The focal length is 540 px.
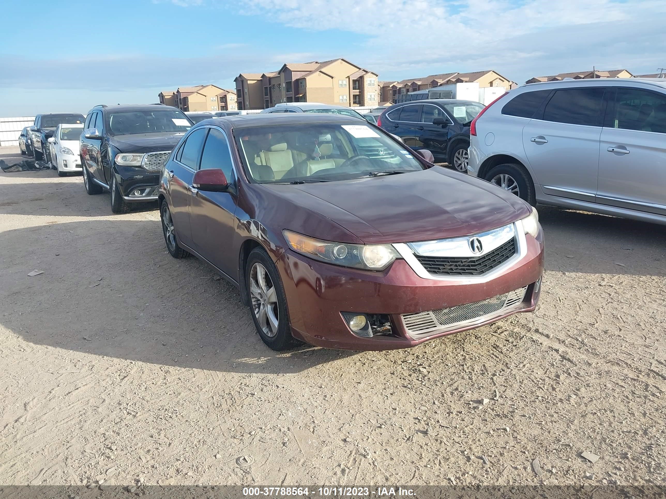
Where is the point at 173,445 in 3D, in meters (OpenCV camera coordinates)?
(-0.85, 1.04, 2.88)

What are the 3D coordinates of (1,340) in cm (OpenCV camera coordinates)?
(-267, 73, 438)

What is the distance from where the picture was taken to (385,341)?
3.23 metres

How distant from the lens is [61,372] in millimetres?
3781

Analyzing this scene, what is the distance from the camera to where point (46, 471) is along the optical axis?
272cm

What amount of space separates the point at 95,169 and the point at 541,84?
8164mm

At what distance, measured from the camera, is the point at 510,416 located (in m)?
2.96

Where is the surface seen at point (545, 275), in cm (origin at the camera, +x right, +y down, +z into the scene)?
(203, 24, 517)

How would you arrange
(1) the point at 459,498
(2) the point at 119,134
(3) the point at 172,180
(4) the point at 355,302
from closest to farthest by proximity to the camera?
1. (1) the point at 459,498
2. (4) the point at 355,302
3. (3) the point at 172,180
4. (2) the point at 119,134

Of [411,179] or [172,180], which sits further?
[172,180]

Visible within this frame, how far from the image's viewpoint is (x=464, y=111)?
40.4ft

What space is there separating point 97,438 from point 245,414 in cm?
80

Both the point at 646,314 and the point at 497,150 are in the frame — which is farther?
the point at 497,150

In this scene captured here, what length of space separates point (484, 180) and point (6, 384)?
3753 mm

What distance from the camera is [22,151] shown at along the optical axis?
24.4m

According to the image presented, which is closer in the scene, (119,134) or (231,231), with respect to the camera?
(231,231)

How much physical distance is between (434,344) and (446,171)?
1.63 meters

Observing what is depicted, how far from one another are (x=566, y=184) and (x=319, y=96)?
2429 inches

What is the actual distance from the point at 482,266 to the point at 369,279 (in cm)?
73

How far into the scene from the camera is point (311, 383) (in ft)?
11.3

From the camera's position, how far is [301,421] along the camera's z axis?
3047 mm

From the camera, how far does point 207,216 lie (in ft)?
15.6

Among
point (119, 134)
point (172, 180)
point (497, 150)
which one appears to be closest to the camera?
point (172, 180)
